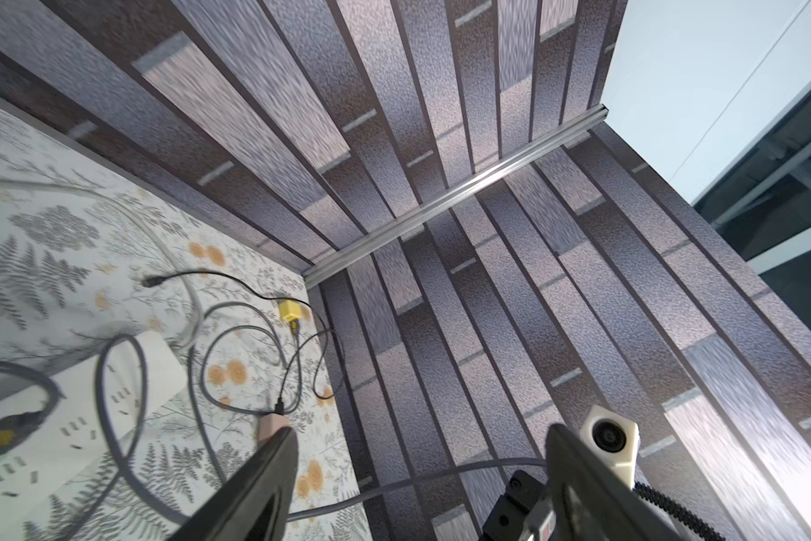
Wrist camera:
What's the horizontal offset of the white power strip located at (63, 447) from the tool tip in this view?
I'd say 27.6 centimeters to the left.
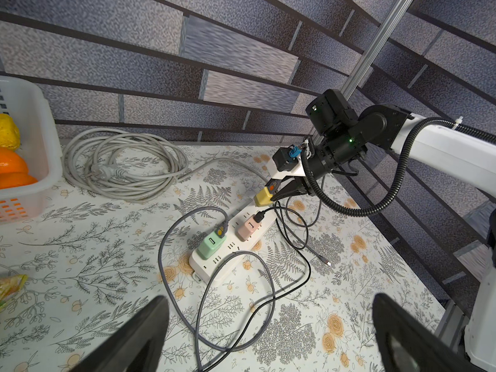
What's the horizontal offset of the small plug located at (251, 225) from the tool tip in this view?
I'd say 3.4 centimeters to the left.
